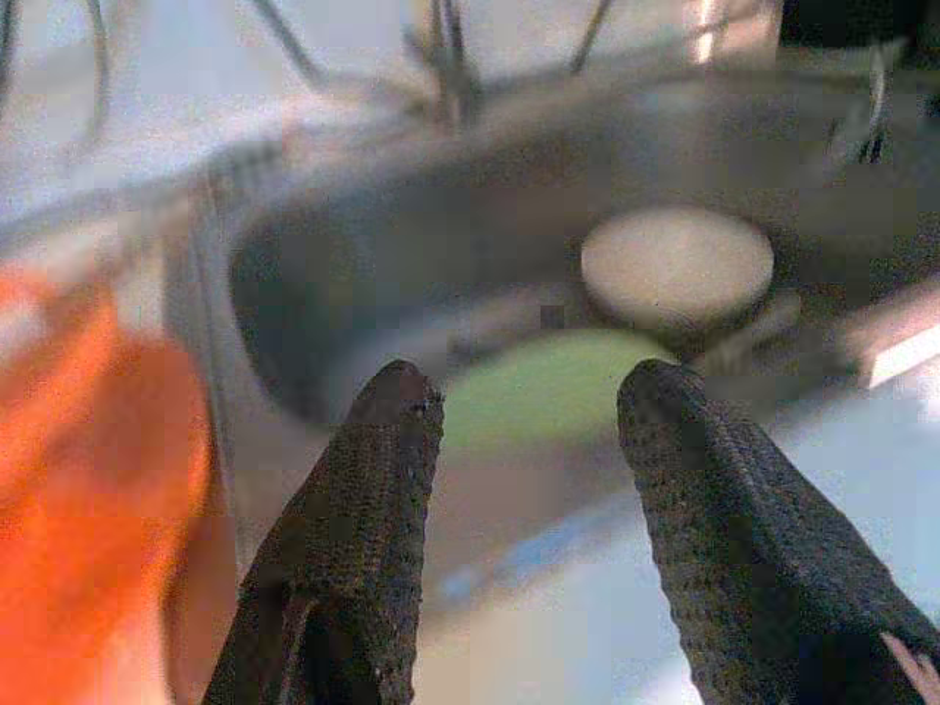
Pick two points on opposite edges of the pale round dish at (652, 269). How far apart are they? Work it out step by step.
True size: about 16.7 cm
Endpoints: (582, 269), (773, 269)
Size in the image = 773 - 582 = 191 px
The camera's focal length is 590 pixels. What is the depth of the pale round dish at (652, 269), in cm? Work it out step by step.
Distance = focal length * true size / size in the image = 590 * 16.7 / 191 = 51.6 cm
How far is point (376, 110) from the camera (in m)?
0.537
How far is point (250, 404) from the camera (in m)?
0.238
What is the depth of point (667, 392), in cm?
8.6
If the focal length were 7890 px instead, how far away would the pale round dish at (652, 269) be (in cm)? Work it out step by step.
Distance = focal length * true size / size in the image = 7890 * 16.7 / 191 = 689.9 cm
